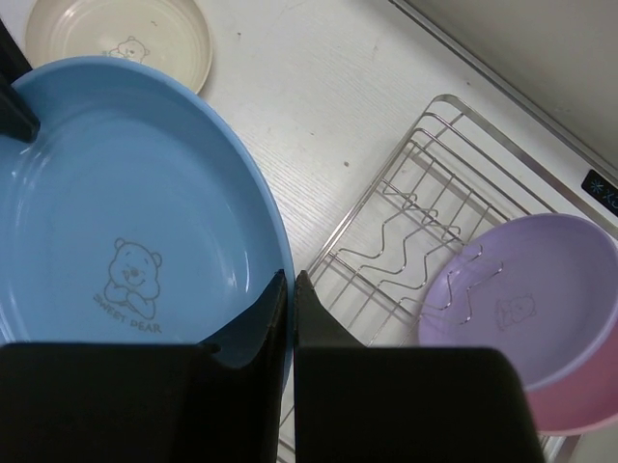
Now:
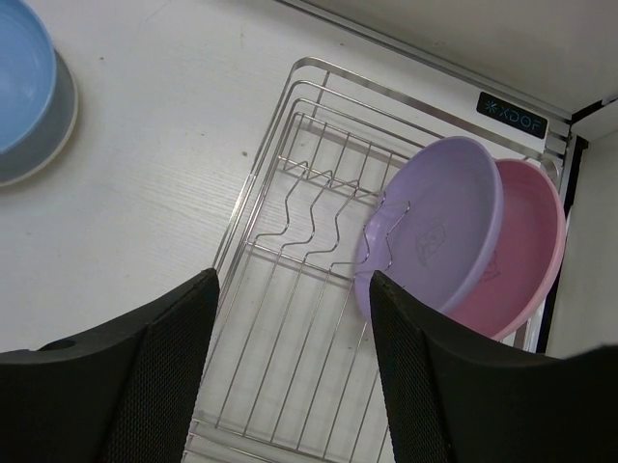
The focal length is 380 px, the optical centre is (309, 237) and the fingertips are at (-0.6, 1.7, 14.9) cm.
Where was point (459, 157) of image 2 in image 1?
[573, 239]
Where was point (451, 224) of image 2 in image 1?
[546, 303]
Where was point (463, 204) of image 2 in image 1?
[567, 289]
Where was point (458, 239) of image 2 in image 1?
[552, 322]
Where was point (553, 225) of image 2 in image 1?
out of view
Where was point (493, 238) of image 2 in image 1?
[605, 340]
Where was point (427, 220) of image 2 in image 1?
[514, 287]
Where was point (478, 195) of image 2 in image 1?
[589, 286]
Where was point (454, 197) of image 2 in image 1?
[556, 277]
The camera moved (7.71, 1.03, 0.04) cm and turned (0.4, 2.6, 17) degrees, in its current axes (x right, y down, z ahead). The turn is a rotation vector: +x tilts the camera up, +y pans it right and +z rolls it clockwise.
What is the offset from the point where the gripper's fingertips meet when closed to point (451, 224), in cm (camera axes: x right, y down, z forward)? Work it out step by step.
Same point in image 1: (546, 303)
Lens distortion: small
With the camera's turn undone = (546, 303) rotated by (-0.4, -2.6, -17) degrees = (532, 236)
Disparity in x = 532 - 451 = 81 px
Pixels from centre = 532 - 309 = 223 px
Depth = (focal length * move right - pixels from centre * move ahead) / disparity = (380 * 7.71 - 223 * 0.04) / 81 = (2929.8 - 8.92) / 81 = 2920.88 / 81 = 36.1 cm
Right of the camera: about 13.6 cm
Down from the camera: about -1.2 cm
From the fingertips = (right, down, depth) - fingertips = (13.6, -1.2, 36.1) - (-0.6, 1.7, 14.9) = (14.2, -2.9, 21.2) cm
Between the fingers? no
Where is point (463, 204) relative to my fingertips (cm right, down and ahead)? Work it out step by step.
Same point in image 1: (567, 289)
Lens distortion: small
With the camera's turn undone = (567, 289) rotated by (-0.4, -2.6, -17) degrees = (547, 217)
Disparity in x = 547 - 463 = 84 px
Pixels from centre = 547 - 309 = 238 px
Depth = (focal length * move right - pixels from centre * move ahead) / disparity = (380 * 7.71 - 238 * 0.04) / 84 = (2929.8 - 9.52) / 84 = 2920.28 / 84 = 34.8 cm
Right of the camera: about 14.3 cm
Down from the camera: about -3.0 cm
From the fingertips = (right, down, depth) - fingertips = (14.3, -3.0, 34.8) - (-0.6, 1.7, 14.9) = (14.9, -4.7, 19.9) cm
Between the fingers? no
